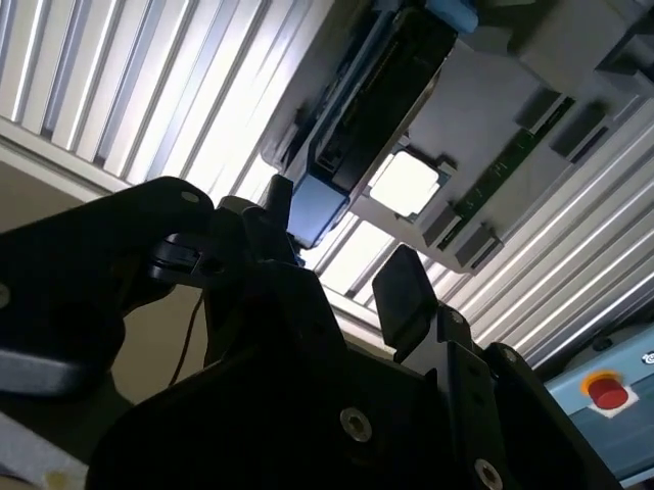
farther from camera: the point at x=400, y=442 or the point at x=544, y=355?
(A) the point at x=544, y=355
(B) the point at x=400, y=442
(A) the point at x=544, y=355
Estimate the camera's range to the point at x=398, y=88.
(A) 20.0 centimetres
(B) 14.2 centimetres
(B) 14.2 centimetres
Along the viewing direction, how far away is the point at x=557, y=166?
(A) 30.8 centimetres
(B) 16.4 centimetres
(A) 30.8 centimetres
